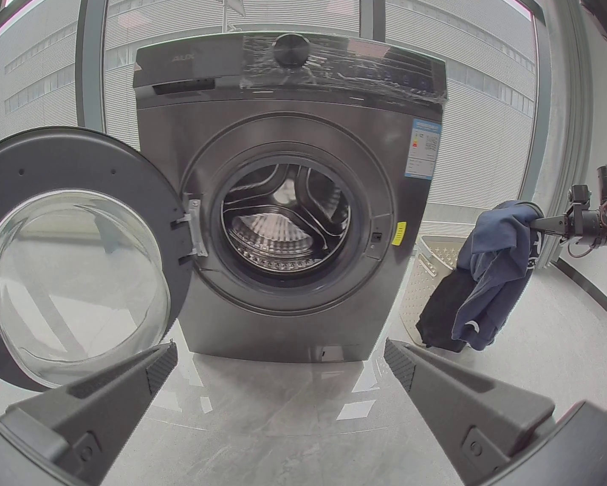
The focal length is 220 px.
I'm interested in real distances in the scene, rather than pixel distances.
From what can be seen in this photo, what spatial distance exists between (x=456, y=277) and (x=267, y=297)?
1.756ft

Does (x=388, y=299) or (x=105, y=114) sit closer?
(x=388, y=299)

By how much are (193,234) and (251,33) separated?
1.305ft

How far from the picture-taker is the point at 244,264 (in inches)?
20.92

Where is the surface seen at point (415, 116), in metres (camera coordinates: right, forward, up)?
(0.207, 0.344, 0.223)

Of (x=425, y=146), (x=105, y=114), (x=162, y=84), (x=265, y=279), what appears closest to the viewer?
(x=162, y=84)

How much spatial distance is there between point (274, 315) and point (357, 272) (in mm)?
230

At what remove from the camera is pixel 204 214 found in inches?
16.22

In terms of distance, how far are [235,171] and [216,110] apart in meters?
0.11

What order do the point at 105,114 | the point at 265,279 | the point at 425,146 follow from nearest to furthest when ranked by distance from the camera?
1. the point at 425,146
2. the point at 265,279
3. the point at 105,114

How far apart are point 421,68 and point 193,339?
0.85m

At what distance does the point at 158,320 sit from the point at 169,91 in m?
0.39

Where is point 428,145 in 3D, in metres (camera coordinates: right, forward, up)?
(0.241, 0.371, 0.180)

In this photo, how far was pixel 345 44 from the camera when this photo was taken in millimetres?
283

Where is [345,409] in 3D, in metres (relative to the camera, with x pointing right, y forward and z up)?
(0.130, 0.542, -0.472)

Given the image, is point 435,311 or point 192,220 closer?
point 192,220

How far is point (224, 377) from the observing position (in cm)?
58.5

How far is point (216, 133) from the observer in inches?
13.29

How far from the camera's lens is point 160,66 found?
261 millimetres

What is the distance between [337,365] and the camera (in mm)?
672

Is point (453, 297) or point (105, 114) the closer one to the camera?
point (453, 297)

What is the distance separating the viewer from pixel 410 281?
82.2cm

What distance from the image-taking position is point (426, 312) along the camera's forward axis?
652 millimetres
